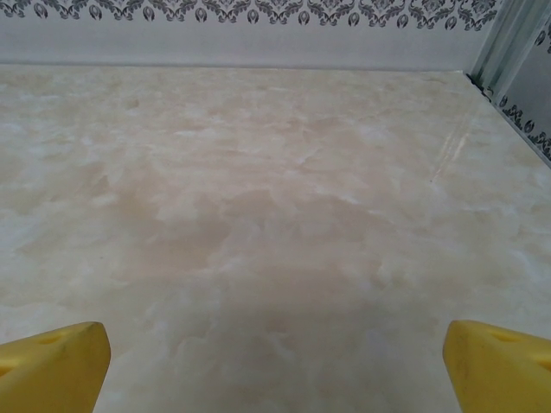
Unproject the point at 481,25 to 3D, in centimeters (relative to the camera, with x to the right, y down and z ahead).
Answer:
(25.2, -22.2, 41.4)

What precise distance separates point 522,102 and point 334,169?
299 mm

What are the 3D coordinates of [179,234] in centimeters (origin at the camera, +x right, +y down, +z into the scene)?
(-6.3, 1.8, 22.2)

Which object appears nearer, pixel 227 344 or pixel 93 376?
pixel 93 376

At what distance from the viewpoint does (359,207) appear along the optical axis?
246mm

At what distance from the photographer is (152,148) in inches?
11.18

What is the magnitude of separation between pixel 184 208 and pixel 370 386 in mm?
158

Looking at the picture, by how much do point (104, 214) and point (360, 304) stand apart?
0.177 meters

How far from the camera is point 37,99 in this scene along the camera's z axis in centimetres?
32.9

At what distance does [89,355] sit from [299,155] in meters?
0.226

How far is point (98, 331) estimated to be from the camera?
0.291 ft

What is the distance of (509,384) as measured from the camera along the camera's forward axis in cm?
6.9

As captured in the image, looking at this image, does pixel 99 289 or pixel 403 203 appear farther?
pixel 403 203

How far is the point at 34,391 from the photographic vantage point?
0.066 metres

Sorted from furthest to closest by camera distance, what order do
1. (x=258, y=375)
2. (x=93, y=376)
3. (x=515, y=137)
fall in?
(x=515, y=137), (x=258, y=375), (x=93, y=376)

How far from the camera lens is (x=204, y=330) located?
17.8 centimetres

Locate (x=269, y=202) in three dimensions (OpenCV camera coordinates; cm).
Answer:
(-0.4, -0.3, 24.6)

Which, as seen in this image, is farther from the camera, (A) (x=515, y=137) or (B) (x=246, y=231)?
(A) (x=515, y=137)

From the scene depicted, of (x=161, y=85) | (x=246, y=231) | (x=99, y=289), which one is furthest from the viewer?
(x=161, y=85)

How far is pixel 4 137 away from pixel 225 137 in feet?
0.609

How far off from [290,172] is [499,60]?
346mm

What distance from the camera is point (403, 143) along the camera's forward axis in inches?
11.96

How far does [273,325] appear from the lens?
0.182 meters
